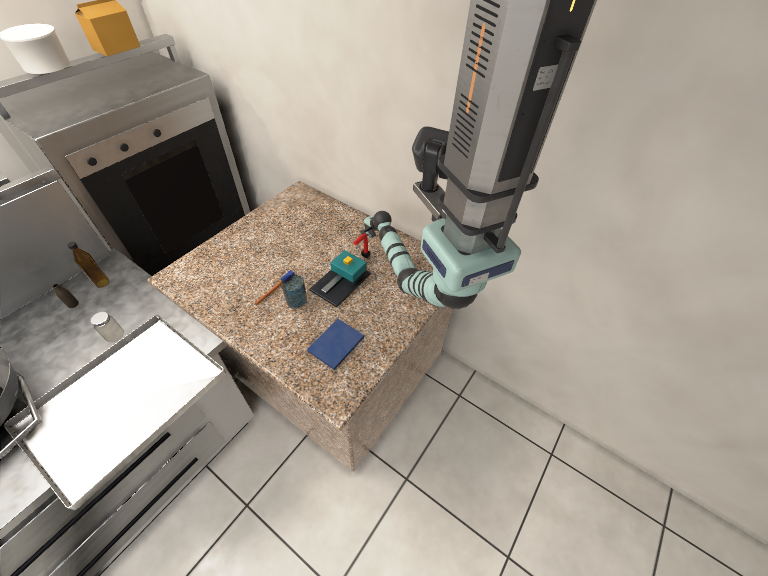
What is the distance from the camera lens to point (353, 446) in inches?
72.10

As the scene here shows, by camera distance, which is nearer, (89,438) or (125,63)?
(89,438)

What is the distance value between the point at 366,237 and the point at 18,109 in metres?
1.726

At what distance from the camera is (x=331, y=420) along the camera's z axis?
144.4 centimetres

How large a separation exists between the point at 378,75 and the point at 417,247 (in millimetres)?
828

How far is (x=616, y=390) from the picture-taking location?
75.37 inches

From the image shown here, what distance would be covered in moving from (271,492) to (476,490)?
1097 millimetres

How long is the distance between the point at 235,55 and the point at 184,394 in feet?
5.707

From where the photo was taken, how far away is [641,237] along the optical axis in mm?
1384

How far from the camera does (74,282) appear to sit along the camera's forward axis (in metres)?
1.883

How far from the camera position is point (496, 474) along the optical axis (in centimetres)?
214.2

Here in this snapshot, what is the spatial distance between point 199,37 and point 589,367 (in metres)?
2.720

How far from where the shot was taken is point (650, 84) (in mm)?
1105

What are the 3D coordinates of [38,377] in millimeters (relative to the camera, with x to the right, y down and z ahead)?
(-1392, 361, 1559)

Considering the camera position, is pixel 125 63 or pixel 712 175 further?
pixel 125 63

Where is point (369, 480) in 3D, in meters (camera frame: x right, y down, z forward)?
(-0.079, 1.047, 2.105)

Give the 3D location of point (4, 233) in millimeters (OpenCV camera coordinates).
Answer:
(-1561, -224, 1591)

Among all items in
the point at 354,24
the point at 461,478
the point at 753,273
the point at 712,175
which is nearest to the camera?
the point at 712,175

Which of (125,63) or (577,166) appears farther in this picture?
(125,63)

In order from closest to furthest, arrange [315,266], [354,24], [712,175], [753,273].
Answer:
[712,175]
[753,273]
[354,24]
[315,266]

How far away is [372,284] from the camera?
1880 mm

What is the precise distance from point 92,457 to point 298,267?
42.79 inches

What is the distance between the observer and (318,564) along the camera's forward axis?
185.9cm
